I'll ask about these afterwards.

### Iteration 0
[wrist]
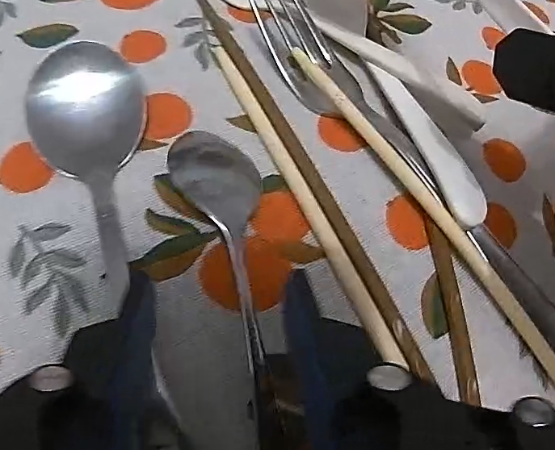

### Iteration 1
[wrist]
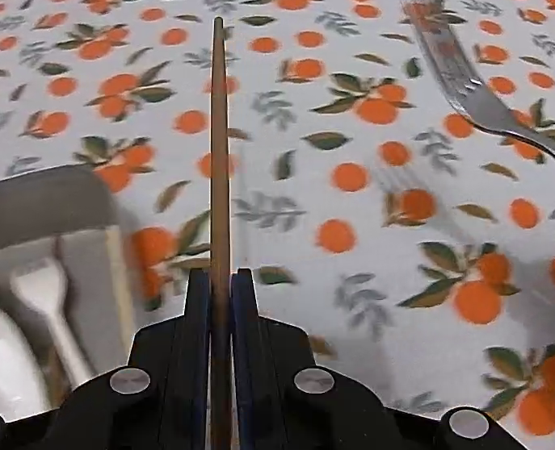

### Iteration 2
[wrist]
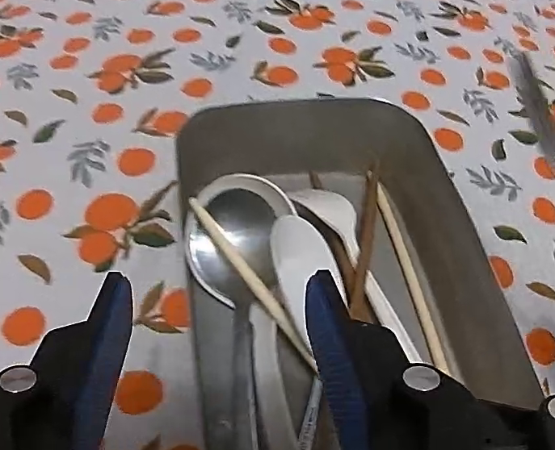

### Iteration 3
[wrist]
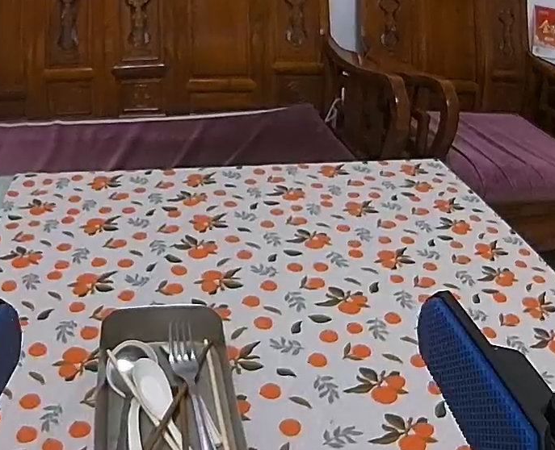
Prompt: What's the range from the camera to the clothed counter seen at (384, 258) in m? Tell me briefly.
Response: Around 0.694 meters.

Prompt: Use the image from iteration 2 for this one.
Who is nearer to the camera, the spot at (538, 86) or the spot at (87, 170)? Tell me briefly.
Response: the spot at (87, 170)

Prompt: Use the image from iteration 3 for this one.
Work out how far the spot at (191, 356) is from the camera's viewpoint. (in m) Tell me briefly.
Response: Around 0.510 meters.

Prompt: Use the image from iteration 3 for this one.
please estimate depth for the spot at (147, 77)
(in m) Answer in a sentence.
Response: It's about 1.396 meters away.

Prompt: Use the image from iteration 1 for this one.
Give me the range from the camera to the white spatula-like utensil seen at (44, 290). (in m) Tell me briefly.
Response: 0.216 meters.

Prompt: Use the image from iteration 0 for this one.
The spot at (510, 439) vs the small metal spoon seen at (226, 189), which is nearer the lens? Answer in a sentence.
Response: It looks like the spot at (510, 439) is nearer.

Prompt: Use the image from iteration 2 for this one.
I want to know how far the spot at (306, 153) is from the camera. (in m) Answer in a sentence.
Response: I'd say 0.264 meters.

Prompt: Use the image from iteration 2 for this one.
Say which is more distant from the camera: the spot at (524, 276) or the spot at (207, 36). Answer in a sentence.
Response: The spot at (207, 36) is further.

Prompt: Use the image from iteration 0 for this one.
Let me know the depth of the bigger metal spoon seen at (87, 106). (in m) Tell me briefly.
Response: 0.145 meters or so.

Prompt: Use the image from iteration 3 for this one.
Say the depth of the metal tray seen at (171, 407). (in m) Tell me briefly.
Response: About 0.424 meters.

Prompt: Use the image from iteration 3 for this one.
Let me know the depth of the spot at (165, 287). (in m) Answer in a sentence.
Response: That's 0.607 meters.

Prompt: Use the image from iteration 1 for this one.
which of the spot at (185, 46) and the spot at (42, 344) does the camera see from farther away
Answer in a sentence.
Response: The spot at (185, 46) is the more distant one.

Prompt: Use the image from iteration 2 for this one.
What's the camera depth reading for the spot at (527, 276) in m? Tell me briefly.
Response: Roughly 0.252 meters.

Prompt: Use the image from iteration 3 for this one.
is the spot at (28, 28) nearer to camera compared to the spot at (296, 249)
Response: no

